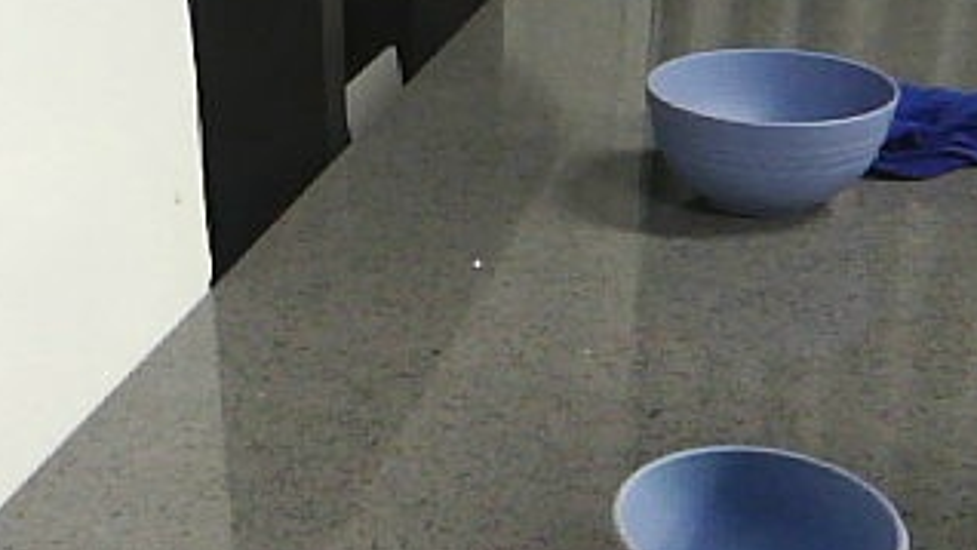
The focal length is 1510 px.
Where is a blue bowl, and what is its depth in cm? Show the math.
Pixel: (763, 127)
Endpoints: (655, 133), (886, 133)
Apparent size = 886 − 655 = 231 px
Actual size ≈ 12.7 cm
Depth = focal length × actual size ÷ apparent size = 1510 × 12.7 ÷ 231 = 83.0 cm
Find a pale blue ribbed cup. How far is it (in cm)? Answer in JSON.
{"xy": [751, 542], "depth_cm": 47.1}
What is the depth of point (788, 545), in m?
0.462
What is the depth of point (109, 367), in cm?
71.8
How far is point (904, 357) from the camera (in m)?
0.739
